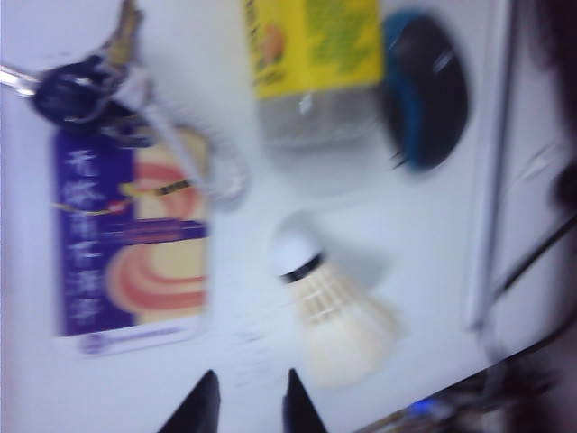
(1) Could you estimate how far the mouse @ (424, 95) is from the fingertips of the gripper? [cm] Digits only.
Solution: 19.3
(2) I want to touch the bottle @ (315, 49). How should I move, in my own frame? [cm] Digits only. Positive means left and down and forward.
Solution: [-1.6, -5.1, 12.3]
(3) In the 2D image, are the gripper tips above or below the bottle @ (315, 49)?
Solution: below
